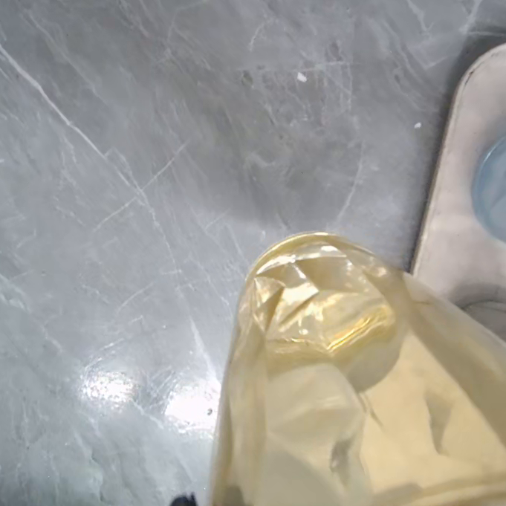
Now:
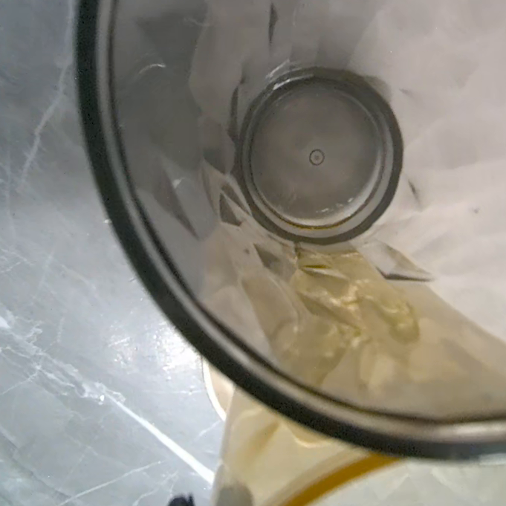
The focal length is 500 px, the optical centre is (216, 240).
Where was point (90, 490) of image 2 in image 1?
out of view
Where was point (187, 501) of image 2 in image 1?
on the gripper
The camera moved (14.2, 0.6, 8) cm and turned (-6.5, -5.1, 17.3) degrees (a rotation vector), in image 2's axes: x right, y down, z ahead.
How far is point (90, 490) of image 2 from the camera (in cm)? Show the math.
In image 1: out of view, so can't triangulate
Estimated depth ≈ 23.6 cm
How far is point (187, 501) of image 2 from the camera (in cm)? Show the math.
In image 1: it moves with the camera, so can't triangulate
Estimated depth ≈ 9.4 cm
